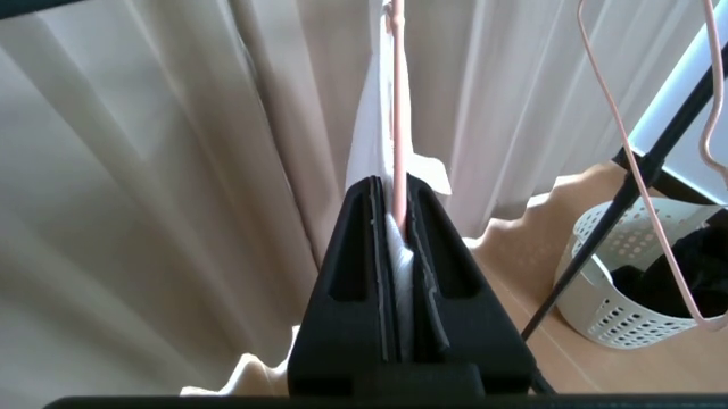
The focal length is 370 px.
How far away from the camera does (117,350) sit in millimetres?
867

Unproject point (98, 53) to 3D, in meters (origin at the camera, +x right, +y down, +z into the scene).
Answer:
(-0.349, -0.201, 0.478)

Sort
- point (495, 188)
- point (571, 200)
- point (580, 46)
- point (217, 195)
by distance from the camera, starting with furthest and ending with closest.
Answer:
point (571, 200), point (495, 188), point (580, 46), point (217, 195)

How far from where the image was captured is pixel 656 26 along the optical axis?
1068 millimetres

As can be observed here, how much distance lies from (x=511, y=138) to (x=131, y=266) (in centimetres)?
101.3

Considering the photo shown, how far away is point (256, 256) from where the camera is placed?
0.888m

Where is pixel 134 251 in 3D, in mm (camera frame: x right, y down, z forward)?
(-446, 89, 712)

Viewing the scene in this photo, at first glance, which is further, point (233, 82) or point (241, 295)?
point (241, 295)

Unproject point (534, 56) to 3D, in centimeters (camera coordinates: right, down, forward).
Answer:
(40.8, -36.0, 87.8)

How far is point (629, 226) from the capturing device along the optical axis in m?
1.214

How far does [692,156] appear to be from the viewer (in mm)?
1405

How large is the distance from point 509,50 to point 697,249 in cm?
74.9

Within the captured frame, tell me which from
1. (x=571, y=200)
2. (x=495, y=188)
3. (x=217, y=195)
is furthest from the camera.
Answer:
(x=571, y=200)

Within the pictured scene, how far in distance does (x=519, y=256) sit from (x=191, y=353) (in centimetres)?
117.1

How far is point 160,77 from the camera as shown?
20.99 inches

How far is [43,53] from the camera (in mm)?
451

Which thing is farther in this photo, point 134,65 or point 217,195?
point 217,195

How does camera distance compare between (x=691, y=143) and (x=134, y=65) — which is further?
(x=691, y=143)

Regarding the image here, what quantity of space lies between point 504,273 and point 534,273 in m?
0.107

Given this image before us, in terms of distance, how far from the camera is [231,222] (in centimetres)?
78.0

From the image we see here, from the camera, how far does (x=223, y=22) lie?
51.3 centimetres

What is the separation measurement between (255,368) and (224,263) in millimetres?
563

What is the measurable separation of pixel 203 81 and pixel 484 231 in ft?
3.885
